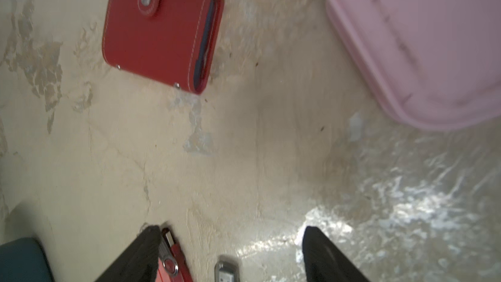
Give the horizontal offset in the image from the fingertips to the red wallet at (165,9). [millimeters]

52 mm left

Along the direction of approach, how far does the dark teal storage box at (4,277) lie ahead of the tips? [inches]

3.5 in

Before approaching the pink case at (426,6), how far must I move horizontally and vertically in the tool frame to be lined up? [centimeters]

7.7 cm right, then 9.1 cm up

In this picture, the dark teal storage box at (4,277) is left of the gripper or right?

Left

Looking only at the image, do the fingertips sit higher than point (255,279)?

Yes

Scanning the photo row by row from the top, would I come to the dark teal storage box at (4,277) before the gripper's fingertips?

No

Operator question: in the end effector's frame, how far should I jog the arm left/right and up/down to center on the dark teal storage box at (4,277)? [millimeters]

301 mm left, then 201 mm down

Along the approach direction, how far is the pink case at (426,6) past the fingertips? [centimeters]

2.9 cm

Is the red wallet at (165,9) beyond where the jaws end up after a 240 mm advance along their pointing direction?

No

